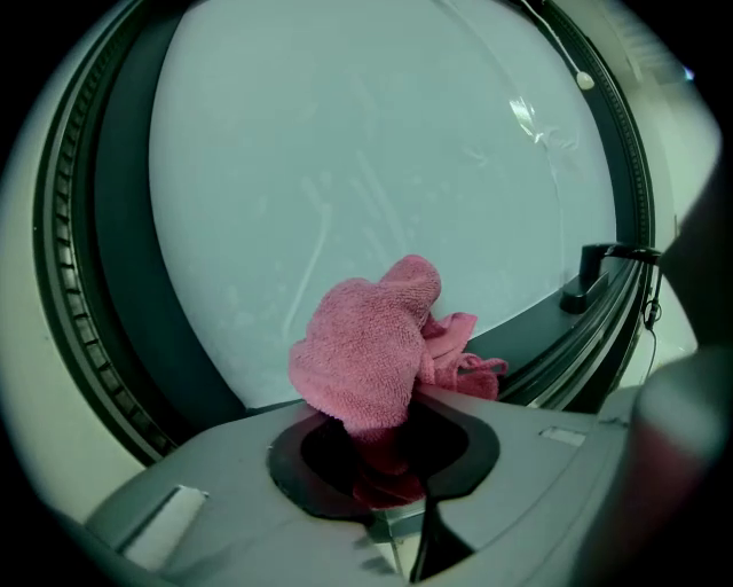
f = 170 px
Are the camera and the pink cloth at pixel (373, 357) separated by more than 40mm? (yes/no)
Yes
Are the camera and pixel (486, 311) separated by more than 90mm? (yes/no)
Yes
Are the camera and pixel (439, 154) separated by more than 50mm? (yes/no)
Yes
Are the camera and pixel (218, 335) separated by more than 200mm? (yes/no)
No
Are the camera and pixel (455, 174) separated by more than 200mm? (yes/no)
No
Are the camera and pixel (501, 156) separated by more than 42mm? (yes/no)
Yes
